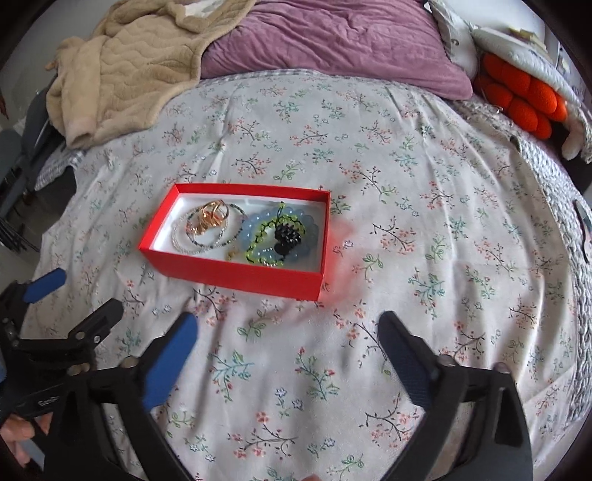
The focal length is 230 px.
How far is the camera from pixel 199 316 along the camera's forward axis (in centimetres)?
21.4

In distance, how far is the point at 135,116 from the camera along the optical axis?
377mm

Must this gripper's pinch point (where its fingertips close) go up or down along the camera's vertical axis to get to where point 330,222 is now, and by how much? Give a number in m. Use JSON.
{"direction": "up", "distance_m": 0.068}

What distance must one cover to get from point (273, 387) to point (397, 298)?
0.147 metres

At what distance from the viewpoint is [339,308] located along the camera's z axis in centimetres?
20.5

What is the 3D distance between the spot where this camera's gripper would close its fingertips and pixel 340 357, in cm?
9.3

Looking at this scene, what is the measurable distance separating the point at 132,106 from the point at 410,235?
0.734 m

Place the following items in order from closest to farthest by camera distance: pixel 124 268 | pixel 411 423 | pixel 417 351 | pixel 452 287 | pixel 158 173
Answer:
1. pixel 417 351
2. pixel 411 423
3. pixel 452 287
4. pixel 124 268
5. pixel 158 173

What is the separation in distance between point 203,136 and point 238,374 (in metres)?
0.392

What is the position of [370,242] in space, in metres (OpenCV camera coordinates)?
(0.089, -0.008, 0.240)

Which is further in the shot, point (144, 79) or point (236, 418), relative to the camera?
point (144, 79)

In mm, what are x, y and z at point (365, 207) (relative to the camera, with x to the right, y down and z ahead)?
(93, -52, 265)

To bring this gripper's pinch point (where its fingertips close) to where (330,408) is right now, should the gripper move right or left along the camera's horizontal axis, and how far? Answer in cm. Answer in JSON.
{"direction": "right", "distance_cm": 3.4}

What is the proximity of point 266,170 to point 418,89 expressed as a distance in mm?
491

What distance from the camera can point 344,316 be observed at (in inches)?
7.85

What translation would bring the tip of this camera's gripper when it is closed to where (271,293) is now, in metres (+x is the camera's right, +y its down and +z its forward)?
(-0.018, 0.005, 0.087)

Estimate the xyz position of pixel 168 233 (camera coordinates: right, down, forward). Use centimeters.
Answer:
(-13.4, -1.9, 22.5)

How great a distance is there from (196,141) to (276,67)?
33.5cm

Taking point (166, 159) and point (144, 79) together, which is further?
point (144, 79)

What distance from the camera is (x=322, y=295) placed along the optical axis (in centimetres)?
22.0

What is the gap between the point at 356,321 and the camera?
196mm

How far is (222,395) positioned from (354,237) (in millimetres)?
212

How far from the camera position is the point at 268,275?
0.603 feet

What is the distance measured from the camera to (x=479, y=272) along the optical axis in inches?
8.07

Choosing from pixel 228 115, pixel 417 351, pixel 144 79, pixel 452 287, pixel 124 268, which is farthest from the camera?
pixel 144 79

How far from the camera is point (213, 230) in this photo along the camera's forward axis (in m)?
0.225
